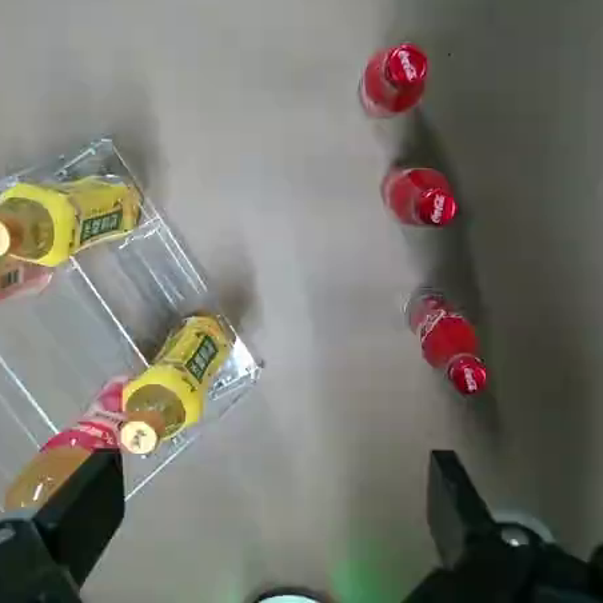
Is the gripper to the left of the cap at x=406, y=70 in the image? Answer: Yes.
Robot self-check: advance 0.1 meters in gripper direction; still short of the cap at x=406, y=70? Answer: Yes.
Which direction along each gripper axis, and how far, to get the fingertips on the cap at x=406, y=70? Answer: Right 0.077 meters, up 0.182 meters, forward 0.246 meters.
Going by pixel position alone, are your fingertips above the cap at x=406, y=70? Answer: No.
